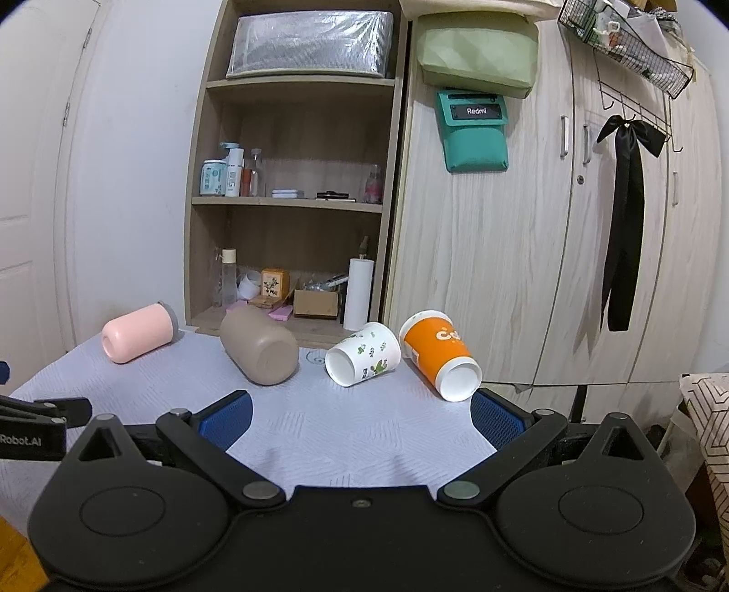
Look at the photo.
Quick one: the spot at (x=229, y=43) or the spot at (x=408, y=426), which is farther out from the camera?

The spot at (x=229, y=43) lies farther out.

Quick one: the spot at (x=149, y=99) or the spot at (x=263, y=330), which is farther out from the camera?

The spot at (x=149, y=99) lies farther out.

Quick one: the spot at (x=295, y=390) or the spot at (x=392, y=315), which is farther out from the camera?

The spot at (x=392, y=315) lies farther out.

